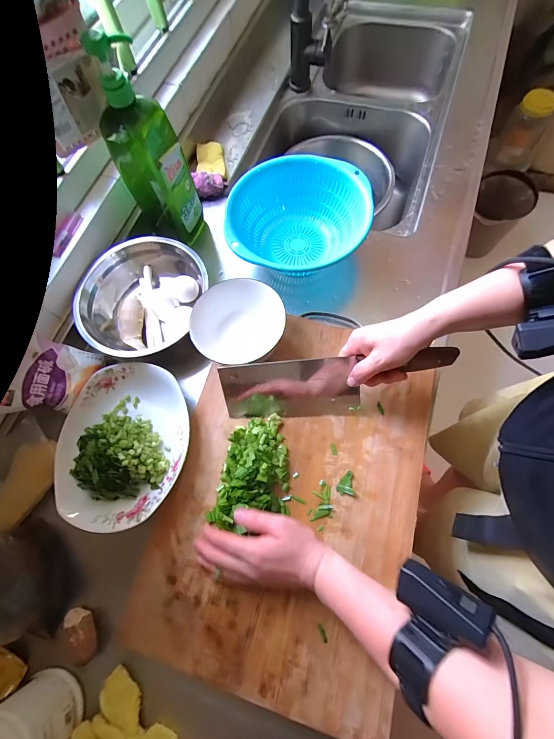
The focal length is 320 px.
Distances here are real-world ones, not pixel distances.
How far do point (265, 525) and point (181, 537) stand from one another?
0.440 ft

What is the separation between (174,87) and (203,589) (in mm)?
822

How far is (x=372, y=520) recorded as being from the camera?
0.406m

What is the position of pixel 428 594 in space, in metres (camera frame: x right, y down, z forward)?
(0.126, 0.187, 0.264)

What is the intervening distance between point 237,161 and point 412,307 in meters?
0.459

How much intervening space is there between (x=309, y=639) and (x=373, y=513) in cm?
16.1

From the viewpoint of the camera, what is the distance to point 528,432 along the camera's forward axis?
30.3 cm

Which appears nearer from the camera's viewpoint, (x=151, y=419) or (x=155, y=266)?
(x=151, y=419)

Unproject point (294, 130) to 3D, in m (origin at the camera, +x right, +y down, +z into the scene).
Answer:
(0.041, -0.581, 0.770)

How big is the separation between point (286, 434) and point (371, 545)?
174 mm

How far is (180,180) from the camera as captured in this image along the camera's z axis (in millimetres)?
498

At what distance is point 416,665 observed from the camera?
25.0cm

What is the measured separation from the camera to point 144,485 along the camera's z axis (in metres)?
0.442

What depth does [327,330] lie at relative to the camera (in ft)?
1.634

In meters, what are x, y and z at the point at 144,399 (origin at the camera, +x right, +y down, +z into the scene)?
(-0.203, 0.045, 0.484)

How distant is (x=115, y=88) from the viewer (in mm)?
381

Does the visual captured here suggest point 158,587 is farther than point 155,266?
No

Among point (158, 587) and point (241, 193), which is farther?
point (241, 193)

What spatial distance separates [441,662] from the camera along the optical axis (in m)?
0.246

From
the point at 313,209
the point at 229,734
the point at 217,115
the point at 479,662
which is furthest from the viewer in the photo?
the point at 217,115

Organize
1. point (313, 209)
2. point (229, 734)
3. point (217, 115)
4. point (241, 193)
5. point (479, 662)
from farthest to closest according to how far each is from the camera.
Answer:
point (217, 115)
point (313, 209)
point (241, 193)
point (229, 734)
point (479, 662)

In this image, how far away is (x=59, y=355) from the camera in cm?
45.9

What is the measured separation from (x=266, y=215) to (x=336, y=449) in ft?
1.372
